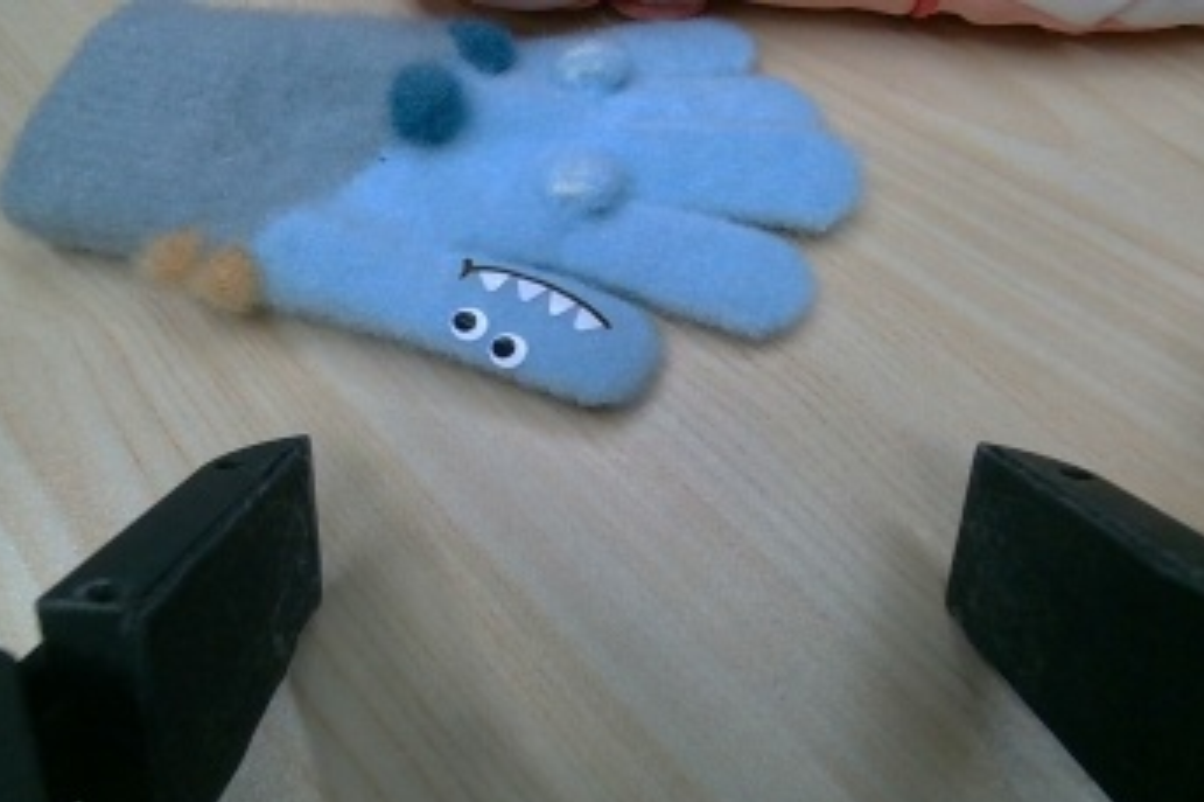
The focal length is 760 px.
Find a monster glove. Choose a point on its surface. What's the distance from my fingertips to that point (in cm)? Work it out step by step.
Where the fingertips would meet: at (618, 464), depth ≈ 11.2 cm
Monster glove: at (421, 183), depth ≈ 12.4 cm
Forward = object depth − fingertip depth = 12.4 − 11.2 = 1.2 cm
Right of the fingertips ≈ -3.1 cm
Down from the fingertips ≈ -4.5 cm
Distance = √(forward² + right² + down²) = √(1.2² + (-3.1)² + (-4.5)²) = 5.6 cm
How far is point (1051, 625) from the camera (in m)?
0.07
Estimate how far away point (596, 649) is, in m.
0.10
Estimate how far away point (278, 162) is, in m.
0.12
